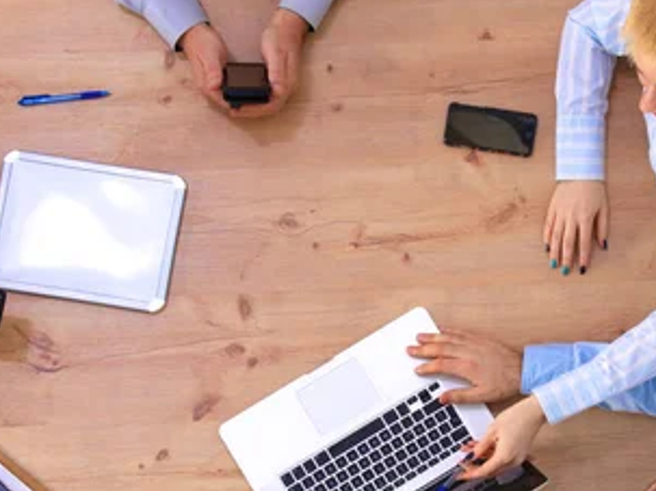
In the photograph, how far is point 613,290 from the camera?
1.34 meters

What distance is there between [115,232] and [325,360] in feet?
1.10

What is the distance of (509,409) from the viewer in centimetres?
125

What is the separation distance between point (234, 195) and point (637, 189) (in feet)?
1.79

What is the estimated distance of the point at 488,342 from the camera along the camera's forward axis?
130cm

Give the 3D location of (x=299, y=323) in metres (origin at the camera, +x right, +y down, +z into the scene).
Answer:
(-0.04, 0.10, 1.31)

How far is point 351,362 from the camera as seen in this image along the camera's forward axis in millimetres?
1299

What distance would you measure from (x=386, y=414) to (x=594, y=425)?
0.88 feet

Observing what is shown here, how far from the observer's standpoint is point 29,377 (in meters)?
1.28

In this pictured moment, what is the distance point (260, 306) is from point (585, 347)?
0.43 metres

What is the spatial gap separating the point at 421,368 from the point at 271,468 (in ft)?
0.77

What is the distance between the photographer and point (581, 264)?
1331 millimetres

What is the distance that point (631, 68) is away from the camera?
4.61ft

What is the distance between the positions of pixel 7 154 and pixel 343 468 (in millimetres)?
628

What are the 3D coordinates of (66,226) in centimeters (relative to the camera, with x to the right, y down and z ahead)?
(-36, -3, 132)

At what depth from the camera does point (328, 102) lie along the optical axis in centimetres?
138

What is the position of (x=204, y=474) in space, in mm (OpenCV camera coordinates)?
(-161, 300, 1260)

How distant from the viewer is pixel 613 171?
1369mm
